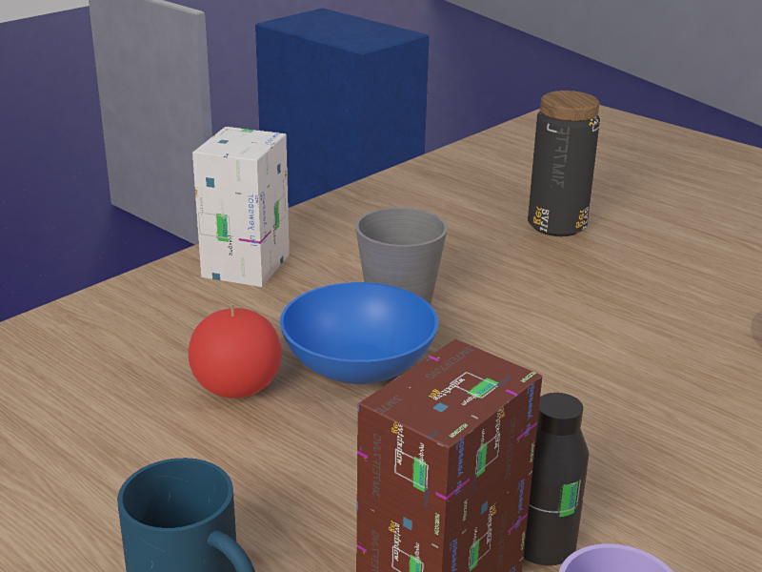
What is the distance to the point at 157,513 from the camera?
0.704m

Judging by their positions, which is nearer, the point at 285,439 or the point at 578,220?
the point at 285,439

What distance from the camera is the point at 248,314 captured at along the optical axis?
2.869 ft

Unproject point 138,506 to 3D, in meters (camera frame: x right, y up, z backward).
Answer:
(-0.157, -0.143, -0.688)

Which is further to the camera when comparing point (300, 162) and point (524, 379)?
point (300, 162)

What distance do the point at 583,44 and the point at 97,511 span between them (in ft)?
14.679

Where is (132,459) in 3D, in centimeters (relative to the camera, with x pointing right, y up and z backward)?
(-19.1, -13.3, -81.4)

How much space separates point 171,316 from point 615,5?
13.269 ft

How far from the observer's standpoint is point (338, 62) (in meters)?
2.482

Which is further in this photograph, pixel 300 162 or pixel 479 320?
pixel 300 162

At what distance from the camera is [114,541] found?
734mm

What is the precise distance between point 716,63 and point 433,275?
11.749 feet

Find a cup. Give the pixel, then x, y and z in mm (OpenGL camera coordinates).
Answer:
(402, 260), at (19, 23, -964)

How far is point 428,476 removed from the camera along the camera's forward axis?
59.1 cm

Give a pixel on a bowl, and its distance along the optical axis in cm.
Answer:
(358, 331), 97.3 cm

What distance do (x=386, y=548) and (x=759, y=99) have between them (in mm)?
3829

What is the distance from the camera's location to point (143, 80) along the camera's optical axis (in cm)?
298.2

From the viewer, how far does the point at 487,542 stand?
65.1 centimetres

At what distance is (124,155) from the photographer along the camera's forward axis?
125.38 inches
